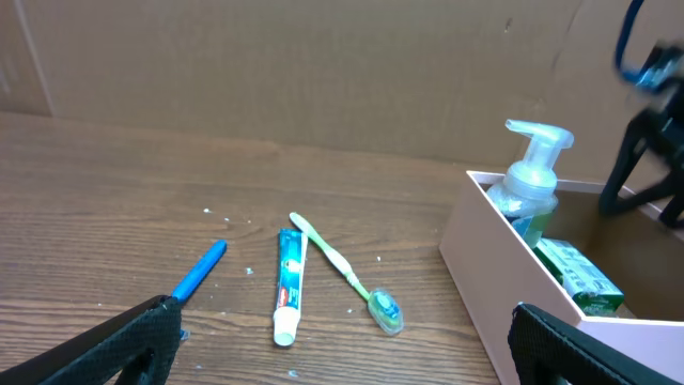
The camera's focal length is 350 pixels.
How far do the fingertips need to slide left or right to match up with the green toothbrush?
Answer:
0.034 m right
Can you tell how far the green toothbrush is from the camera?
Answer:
0.297 m
